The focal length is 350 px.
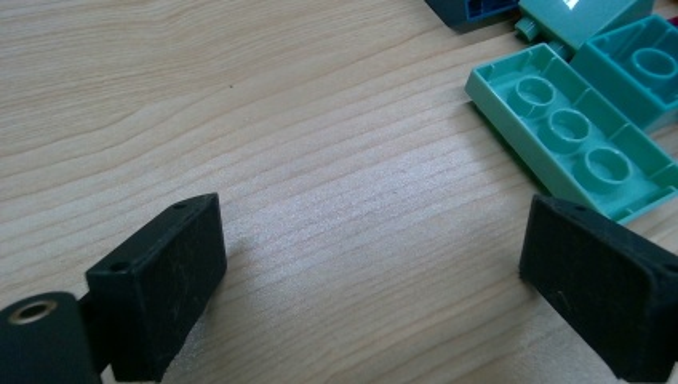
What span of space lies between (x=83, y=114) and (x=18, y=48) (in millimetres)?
50

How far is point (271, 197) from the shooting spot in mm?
109

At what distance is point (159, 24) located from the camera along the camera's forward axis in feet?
0.484

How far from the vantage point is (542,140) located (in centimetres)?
10.9

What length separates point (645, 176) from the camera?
103 mm

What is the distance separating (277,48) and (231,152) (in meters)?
0.052

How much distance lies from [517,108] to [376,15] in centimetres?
7.5

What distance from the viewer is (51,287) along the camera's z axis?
0.096 m

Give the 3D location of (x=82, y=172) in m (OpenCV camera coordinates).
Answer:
(-0.085, -0.007, 0.113)

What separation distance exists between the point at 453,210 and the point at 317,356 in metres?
0.058

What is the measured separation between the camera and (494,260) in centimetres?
10.0

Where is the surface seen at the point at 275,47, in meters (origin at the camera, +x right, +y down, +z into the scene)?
(-0.026, -0.059, 0.141)

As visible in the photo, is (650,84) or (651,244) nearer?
(651,244)

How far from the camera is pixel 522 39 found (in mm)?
144

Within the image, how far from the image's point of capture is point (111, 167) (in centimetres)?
11.4

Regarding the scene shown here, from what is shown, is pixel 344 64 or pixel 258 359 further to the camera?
pixel 344 64

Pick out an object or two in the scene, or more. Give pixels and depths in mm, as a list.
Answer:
- mint flat brick (573,140): 103 mm
